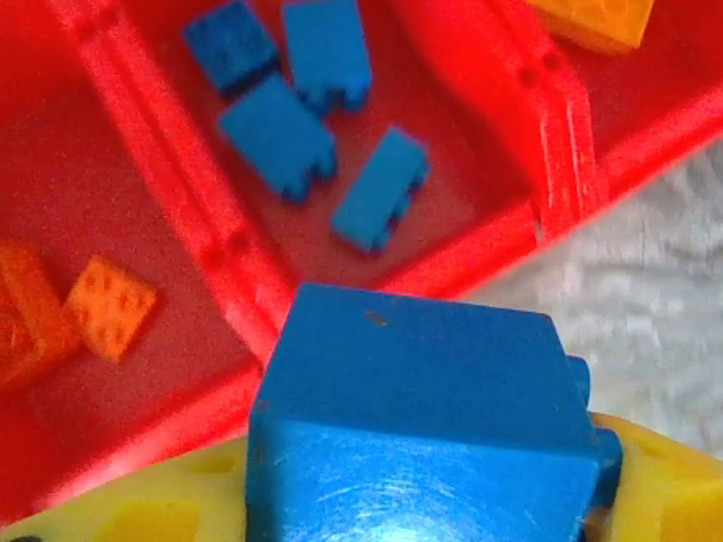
Query: The red tray seen at (658, 133) — depth?
Result: 24.7 centimetres
Query: how far away is the blue brick seen at (416, 458) from the red tray seen at (658, 133)
Result: 22.7 centimetres
Query: Which sits closer to the camera, the spot at (696, 203) or the blue brick seen at (416, 458), in this frame?
Result: The blue brick seen at (416, 458)
Query: So how far is the spot at (244, 106) from the spot at (46, 138)?
Result: 9.7 centimetres
Query: If I'm looking through this camera, how far away is the spot at (134, 141)?
Result: 21.0 centimetres
Query: Could you check which is nearer to the camera, the spot at (366, 364) or the spot at (244, 106)?
Result: The spot at (366, 364)
